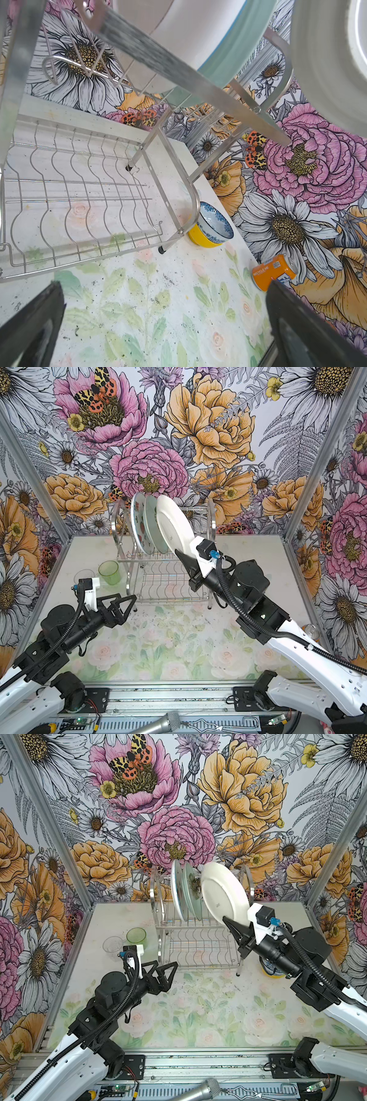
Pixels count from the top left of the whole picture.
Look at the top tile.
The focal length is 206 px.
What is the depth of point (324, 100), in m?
0.18
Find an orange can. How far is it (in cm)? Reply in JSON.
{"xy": [272, 271], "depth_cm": 57.9}
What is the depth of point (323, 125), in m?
0.66
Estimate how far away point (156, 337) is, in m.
0.35
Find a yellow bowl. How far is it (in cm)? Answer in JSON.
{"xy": [197, 237], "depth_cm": 52.8}
